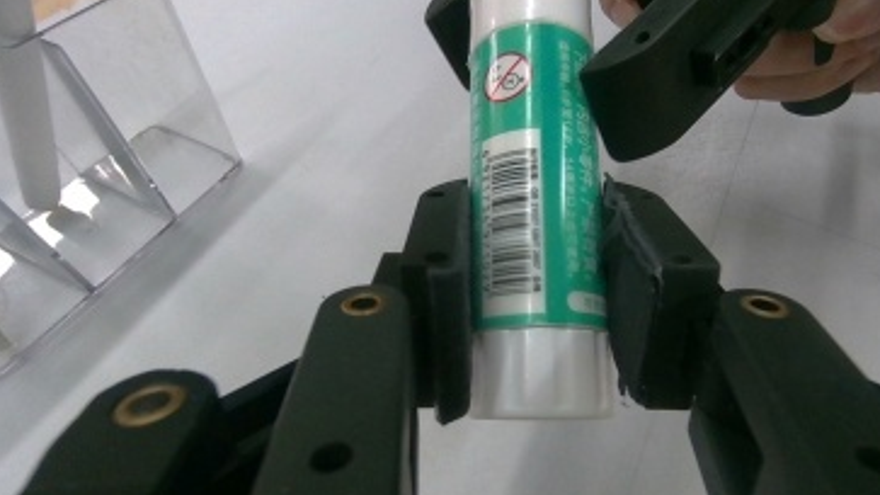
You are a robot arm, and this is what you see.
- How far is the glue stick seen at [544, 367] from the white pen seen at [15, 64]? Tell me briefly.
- Somewhere around 17.1 cm.
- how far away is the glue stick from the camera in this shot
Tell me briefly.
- Looks like 9.2 cm.
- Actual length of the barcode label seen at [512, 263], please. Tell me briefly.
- 2.9 cm, roughly.
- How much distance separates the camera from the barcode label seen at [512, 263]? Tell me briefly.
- 9.7 cm, roughly.
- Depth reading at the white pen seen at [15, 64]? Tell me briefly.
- Roughly 14.6 cm.
